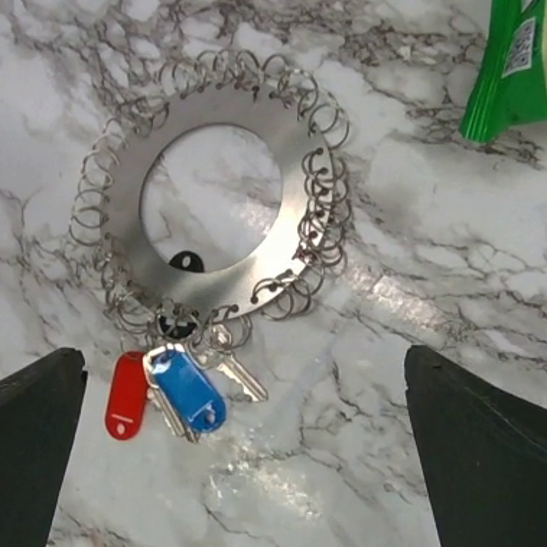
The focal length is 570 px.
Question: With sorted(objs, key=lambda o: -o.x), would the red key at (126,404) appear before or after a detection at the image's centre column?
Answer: after

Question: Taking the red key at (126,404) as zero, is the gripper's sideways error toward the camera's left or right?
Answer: right

